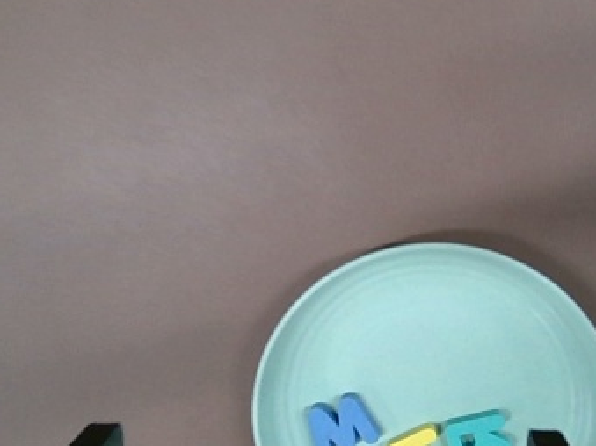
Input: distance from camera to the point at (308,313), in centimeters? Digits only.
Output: 37.4
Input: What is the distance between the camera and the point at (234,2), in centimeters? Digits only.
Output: 36.8
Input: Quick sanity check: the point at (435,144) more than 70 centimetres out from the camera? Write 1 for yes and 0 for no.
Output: 0
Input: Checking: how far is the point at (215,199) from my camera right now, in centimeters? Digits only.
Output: 38.8
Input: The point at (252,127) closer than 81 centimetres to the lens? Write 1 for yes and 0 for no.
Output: 1
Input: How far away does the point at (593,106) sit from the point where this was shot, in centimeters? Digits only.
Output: 34.3
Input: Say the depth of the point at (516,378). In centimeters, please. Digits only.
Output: 37.0
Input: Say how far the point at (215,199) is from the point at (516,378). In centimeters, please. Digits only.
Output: 19.5
